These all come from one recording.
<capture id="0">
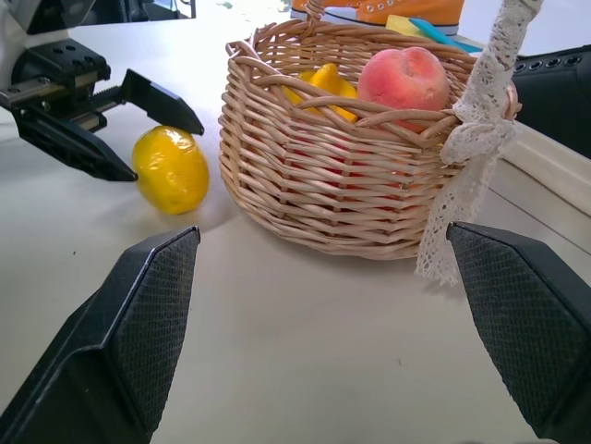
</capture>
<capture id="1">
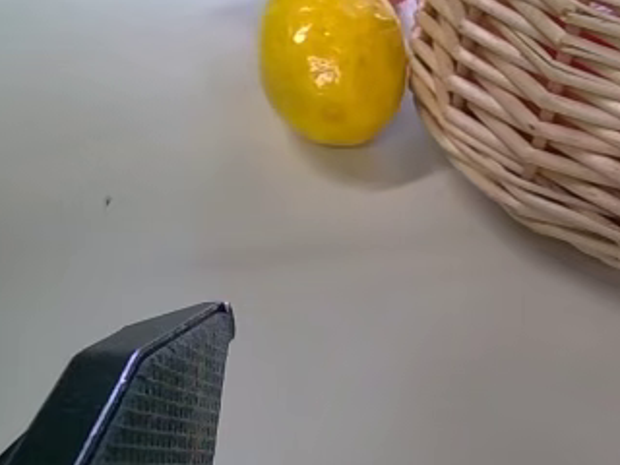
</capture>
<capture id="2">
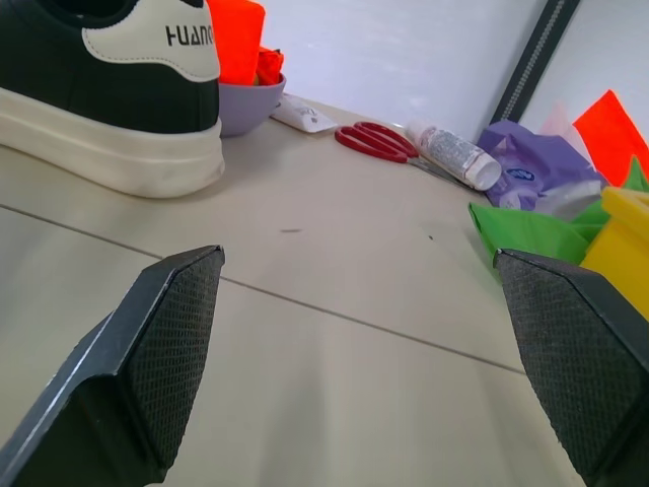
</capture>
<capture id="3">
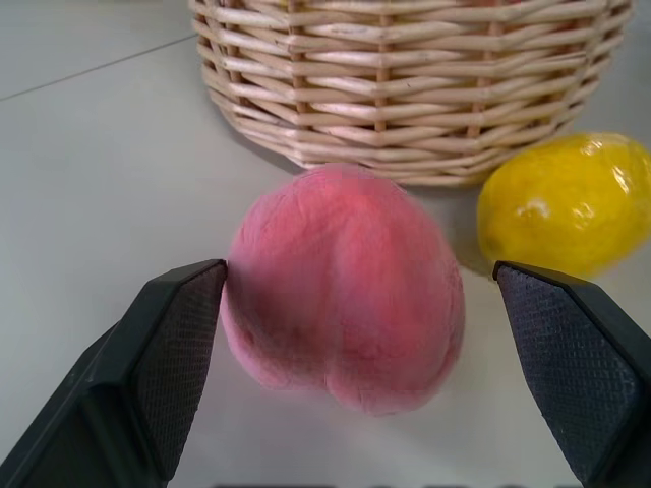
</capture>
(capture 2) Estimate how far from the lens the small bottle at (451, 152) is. Around 44.0 cm.
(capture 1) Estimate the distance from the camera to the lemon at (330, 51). Roughly 25.9 cm.
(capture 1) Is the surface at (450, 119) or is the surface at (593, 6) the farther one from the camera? The surface at (450, 119) is farther.
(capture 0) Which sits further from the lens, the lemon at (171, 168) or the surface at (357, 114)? The lemon at (171, 168) sits farther back.
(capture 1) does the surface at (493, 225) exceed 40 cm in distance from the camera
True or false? false
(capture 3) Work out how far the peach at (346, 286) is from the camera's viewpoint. The peach at (346, 286) sits about 8.7 cm away.
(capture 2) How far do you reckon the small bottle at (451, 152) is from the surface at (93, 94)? roughly 35.0 cm
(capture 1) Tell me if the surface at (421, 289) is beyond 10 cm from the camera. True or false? true
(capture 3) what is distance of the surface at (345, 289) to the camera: Estimated at 8.7 cm.
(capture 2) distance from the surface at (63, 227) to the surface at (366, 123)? The distance is about 39.2 cm.
